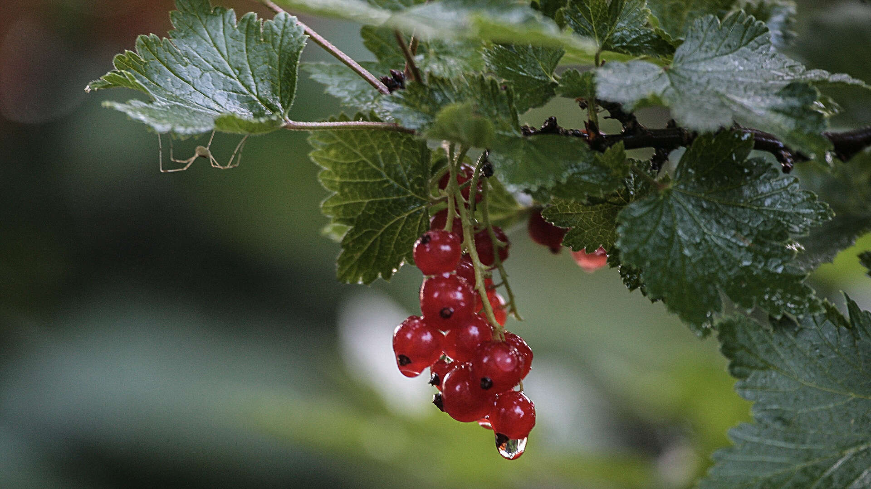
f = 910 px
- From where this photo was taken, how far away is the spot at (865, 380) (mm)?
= 166
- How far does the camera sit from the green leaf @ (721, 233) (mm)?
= 157
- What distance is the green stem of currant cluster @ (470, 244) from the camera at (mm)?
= 169
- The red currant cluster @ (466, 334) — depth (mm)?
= 172
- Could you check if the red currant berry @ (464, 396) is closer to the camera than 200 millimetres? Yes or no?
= Yes.
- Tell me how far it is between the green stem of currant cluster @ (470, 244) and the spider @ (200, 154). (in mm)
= 61
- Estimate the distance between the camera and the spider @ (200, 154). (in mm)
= 188
